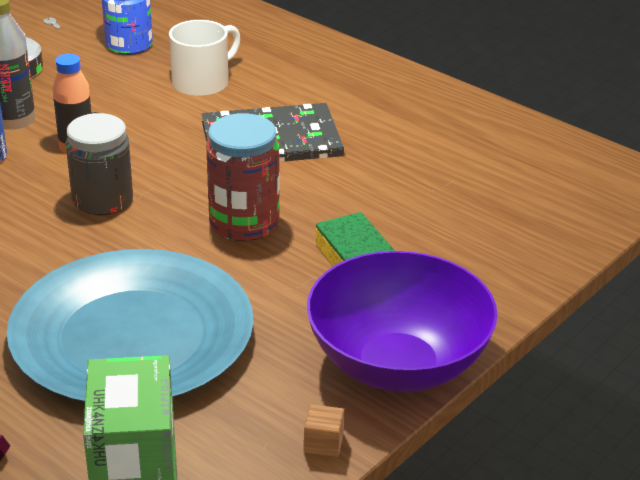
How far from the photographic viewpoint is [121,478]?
3.661 feet

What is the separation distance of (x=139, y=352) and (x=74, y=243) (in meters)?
0.224

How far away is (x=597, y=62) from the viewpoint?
12.063 ft

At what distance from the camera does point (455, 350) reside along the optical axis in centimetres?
142.4

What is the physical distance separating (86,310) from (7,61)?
429mm

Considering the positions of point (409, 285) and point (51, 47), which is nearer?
point (409, 285)

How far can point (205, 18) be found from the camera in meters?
2.077

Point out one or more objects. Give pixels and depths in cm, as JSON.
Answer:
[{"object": "bowl", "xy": [401, 319], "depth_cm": 146.9}, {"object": "block", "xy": [324, 430], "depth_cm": 129.1}]

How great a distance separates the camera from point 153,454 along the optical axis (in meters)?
1.104

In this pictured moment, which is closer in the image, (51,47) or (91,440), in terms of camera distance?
(91,440)

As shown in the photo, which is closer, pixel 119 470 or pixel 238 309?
pixel 119 470

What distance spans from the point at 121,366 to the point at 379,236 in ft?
1.592

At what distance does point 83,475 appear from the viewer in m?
1.284

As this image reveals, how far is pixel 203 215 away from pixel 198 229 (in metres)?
0.030

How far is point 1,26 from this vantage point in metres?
1.724

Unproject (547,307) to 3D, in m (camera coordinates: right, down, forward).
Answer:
(0.255, 0.076, 1.506)

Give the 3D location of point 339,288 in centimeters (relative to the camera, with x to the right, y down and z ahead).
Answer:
(2.1, 5.2, 145.0)

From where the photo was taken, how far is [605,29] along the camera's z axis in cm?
384.0
